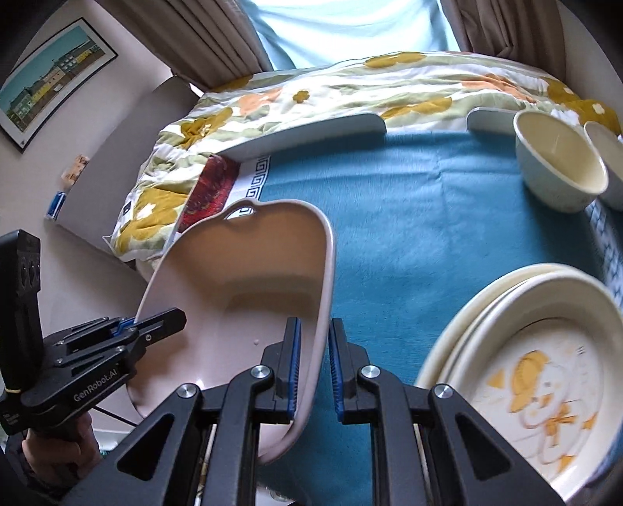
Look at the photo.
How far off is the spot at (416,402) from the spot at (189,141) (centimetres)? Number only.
113.8
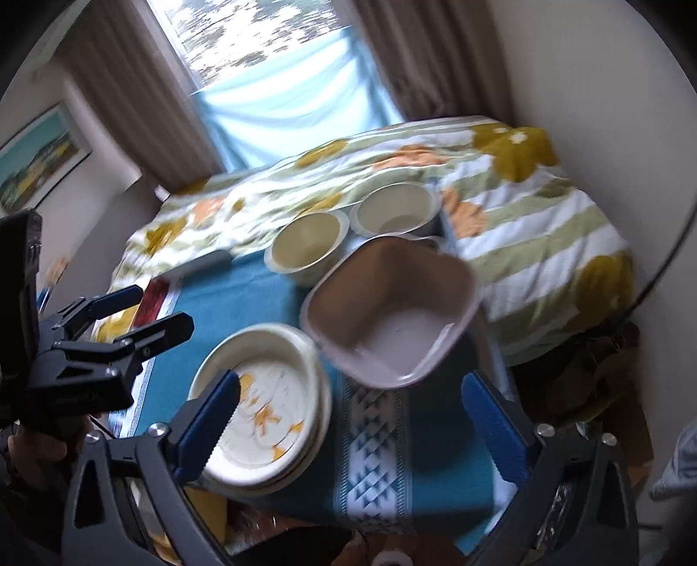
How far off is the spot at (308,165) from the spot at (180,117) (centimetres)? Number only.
90.4
